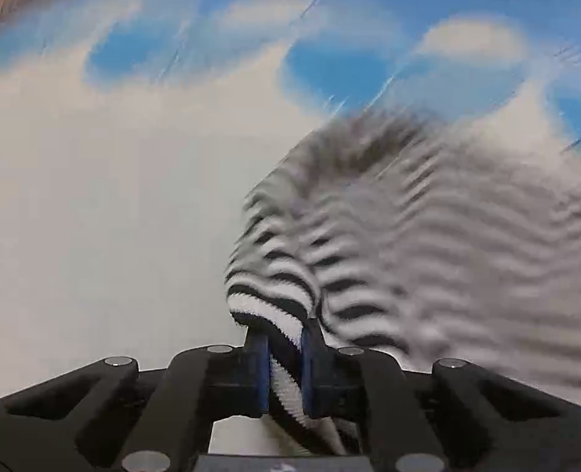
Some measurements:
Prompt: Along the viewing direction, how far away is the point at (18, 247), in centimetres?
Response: 34

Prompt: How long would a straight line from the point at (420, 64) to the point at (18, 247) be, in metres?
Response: 0.46

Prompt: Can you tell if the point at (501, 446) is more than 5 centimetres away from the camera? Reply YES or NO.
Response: YES

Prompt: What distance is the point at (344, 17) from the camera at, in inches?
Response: 23

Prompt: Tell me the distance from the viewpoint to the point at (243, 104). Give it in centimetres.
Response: 45

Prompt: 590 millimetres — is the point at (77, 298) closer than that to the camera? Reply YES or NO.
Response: YES

